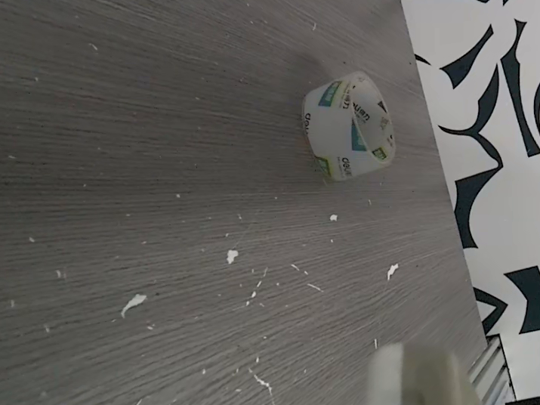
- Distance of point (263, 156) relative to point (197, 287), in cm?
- 12.0 cm
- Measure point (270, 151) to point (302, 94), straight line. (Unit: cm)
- My estimate is 8.8 cm.
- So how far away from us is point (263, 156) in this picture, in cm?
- It's roughly 40.2 cm from the lens.
